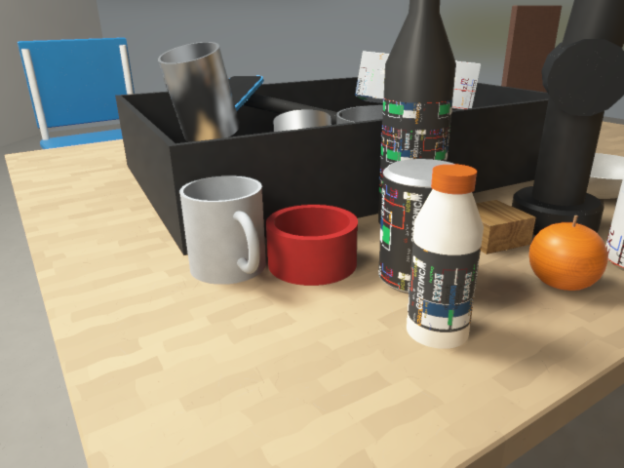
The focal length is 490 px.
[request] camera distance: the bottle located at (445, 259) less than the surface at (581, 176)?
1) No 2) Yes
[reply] 2
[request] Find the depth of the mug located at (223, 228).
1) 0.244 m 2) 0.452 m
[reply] 2
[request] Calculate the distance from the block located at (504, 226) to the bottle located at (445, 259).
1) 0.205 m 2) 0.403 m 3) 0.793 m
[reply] 1
